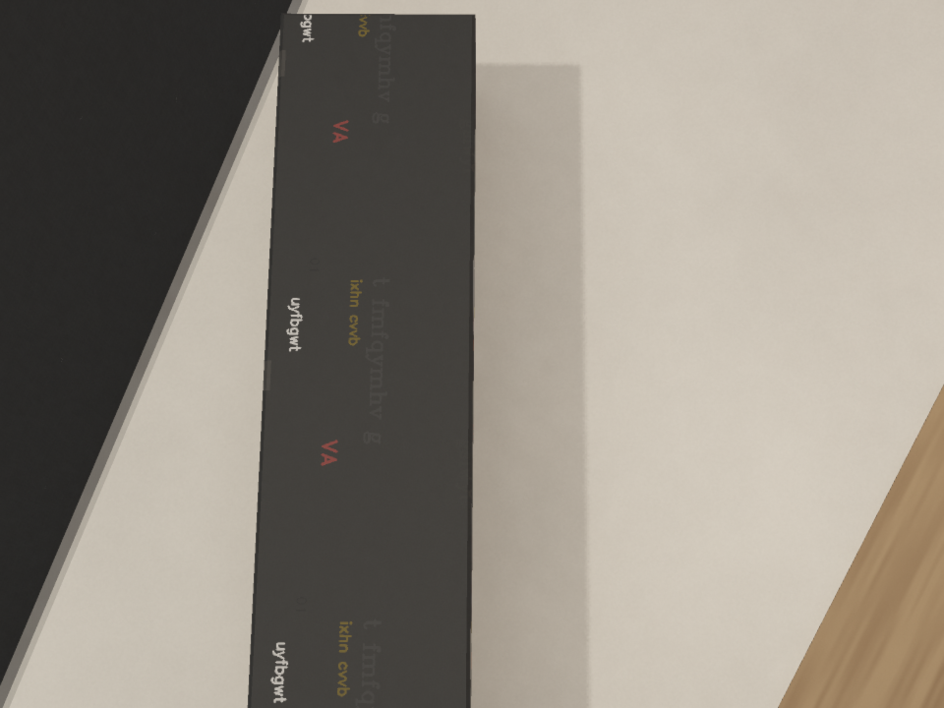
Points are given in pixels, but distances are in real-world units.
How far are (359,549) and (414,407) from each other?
30mm

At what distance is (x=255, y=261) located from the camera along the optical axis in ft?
1.076

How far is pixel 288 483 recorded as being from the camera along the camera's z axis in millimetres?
276

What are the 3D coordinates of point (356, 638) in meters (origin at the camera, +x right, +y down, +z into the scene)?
(-0.022, 0.055, 0.268)

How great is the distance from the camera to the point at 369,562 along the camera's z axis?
27.2cm

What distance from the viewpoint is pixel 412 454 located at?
27.7 cm

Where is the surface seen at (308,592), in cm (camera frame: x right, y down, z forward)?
(-3.2, 4.6, 27.0)

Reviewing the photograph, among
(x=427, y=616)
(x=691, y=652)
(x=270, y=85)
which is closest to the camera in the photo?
(x=427, y=616)

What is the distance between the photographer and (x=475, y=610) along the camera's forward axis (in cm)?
30.7

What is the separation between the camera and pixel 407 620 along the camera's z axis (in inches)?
10.58

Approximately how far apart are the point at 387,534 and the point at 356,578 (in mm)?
10

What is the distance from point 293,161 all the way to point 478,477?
0.266ft

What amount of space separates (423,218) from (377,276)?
0.016 metres

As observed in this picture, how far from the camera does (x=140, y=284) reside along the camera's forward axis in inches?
40.16

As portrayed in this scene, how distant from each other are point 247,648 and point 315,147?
109mm

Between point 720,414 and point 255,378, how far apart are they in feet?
0.349

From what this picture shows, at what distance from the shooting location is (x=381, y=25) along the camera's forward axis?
0.991ft

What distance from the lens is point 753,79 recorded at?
34.0cm

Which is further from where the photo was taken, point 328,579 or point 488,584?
point 488,584

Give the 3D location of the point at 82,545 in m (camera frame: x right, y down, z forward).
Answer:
(-0.087, 0.043, 0.311)

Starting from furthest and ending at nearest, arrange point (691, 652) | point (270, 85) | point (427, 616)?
point (270, 85), point (691, 652), point (427, 616)

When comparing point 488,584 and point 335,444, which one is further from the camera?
point 488,584
